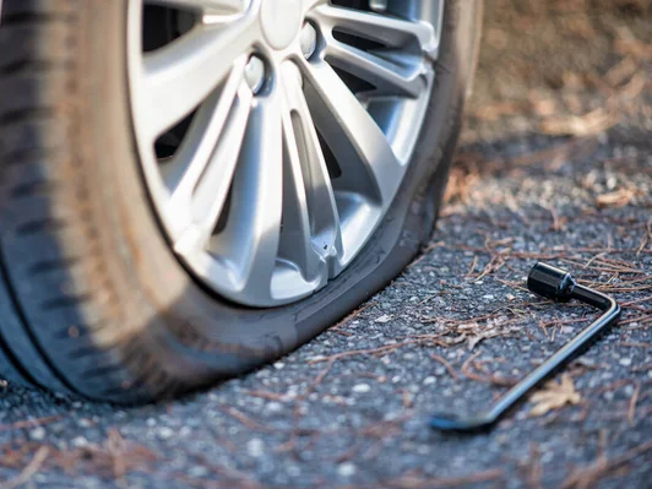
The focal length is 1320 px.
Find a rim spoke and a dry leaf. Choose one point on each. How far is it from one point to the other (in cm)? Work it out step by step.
Rim spoke: pixel (309, 183), depth: about 102.5 cm
Dry leaf: pixel (579, 124), depth: about 158.0 cm
Offset in the image plane: about 34.8 cm
Depth offset = 158.0 - 102.5 = 55.5 cm
Total distance = sqrt(offset in the image plane^2 + depth offset^2) = sqrt(34.8^2 + 55.5^2) = 65.5 cm
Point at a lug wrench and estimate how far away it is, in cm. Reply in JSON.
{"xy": [560, 358], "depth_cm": 93.6}
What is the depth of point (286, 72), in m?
0.978
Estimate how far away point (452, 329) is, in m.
1.005
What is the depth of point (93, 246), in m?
0.838
